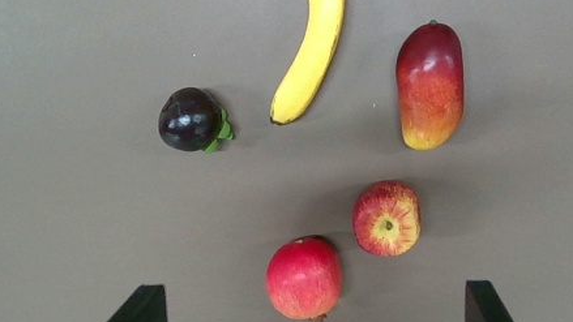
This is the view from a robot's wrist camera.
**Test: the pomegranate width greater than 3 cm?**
yes

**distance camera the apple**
approx. 47.4 cm

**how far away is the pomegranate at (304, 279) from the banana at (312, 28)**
approx. 24.3 cm

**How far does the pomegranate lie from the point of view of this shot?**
approx. 49.0 cm

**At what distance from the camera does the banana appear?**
approx. 47.5 cm

